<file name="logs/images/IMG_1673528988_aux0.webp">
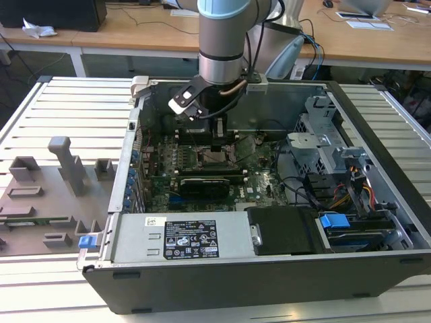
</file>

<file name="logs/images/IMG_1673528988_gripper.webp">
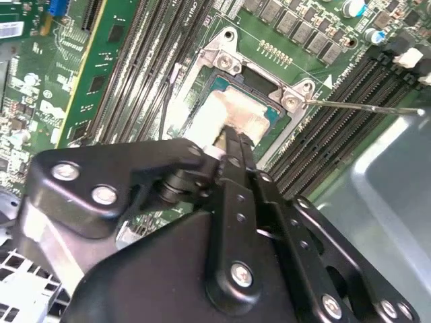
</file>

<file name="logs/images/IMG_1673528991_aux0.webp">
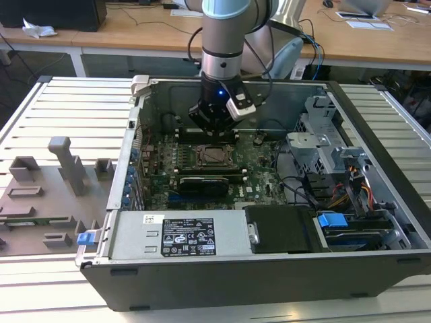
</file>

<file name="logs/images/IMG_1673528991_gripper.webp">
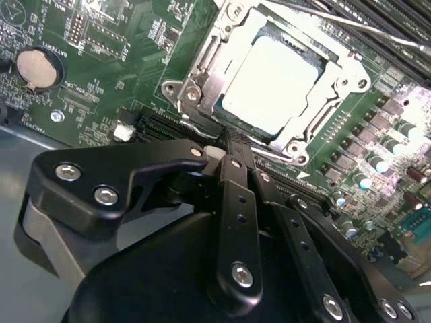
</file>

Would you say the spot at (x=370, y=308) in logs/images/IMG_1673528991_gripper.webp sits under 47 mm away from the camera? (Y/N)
N
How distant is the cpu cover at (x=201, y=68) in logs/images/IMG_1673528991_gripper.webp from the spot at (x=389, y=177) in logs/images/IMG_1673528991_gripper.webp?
The distance from the spot at (x=389, y=177) in logs/images/IMG_1673528991_gripper.webp to the cpu cover at (x=201, y=68) in logs/images/IMG_1673528991_gripper.webp is 146 mm.
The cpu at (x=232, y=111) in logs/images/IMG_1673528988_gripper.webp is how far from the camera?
From the lens, the cpu at (x=232, y=111) in logs/images/IMG_1673528988_gripper.webp is about 164 mm away.
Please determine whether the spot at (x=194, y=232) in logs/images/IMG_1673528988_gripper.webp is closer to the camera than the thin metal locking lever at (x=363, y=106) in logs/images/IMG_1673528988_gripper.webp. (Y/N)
Y
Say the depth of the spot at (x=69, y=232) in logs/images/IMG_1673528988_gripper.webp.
The range from the camera to the spot at (x=69, y=232) in logs/images/IMG_1673528988_gripper.webp is 64 mm.
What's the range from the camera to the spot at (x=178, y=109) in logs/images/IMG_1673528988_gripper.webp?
The distance between the lens and the spot at (x=178, y=109) in logs/images/IMG_1673528988_gripper.webp is 170 mm.
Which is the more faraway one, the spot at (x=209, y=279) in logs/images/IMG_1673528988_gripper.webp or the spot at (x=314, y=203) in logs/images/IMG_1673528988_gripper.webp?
Of the spot at (x=209, y=279) in logs/images/IMG_1673528988_gripper.webp and the spot at (x=314, y=203) in logs/images/IMG_1673528988_gripper.webp, the one farther from the camera is the spot at (x=314, y=203) in logs/images/IMG_1673528988_gripper.webp.
